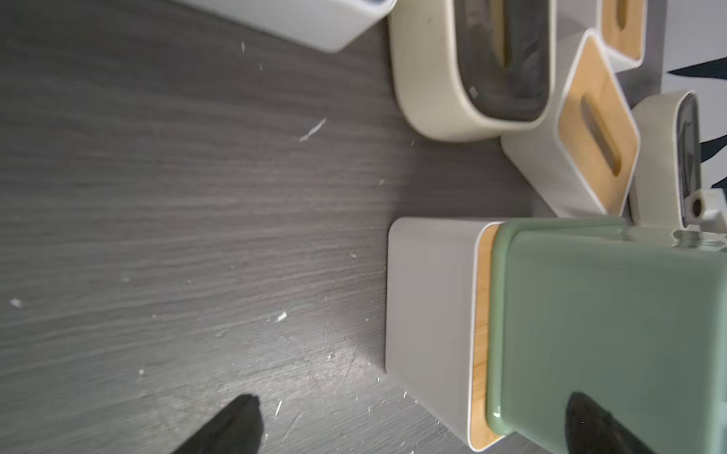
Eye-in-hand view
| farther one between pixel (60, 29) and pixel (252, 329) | pixel (252, 329) |
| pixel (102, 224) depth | 17 cm |
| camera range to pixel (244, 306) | 21 cm |
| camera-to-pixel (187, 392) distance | 20 cm |
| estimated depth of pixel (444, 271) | 20 cm |
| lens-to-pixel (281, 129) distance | 21 cm |
